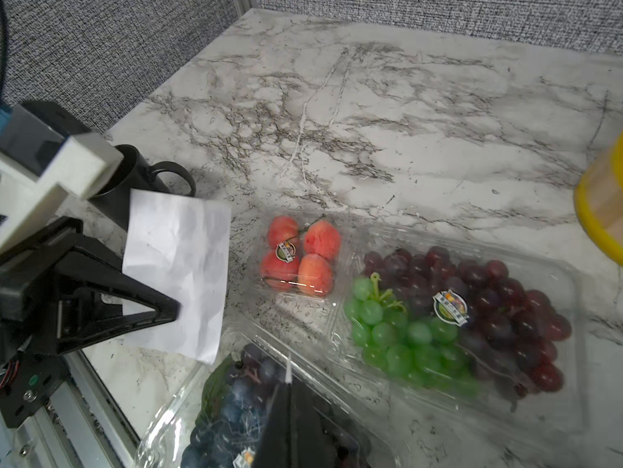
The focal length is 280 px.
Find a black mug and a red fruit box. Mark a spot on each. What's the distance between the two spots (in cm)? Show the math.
Black mug: at (134, 175), depth ~ 34.1 cm
Red fruit box: at (456, 318), depth ~ 20.7 cm
Difference in the image plane ~ 34.0 cm
Depth difference = 34.1 - 20.7 = 13.4 cm
Straight-line distance = sqrt(difference in the image plane**2 + depth difference**2) = sqrt(34.0**2 + 13.4**2) = 36.5 cm
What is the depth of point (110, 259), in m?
0.202
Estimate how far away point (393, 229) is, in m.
0.340
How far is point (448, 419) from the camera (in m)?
0.237
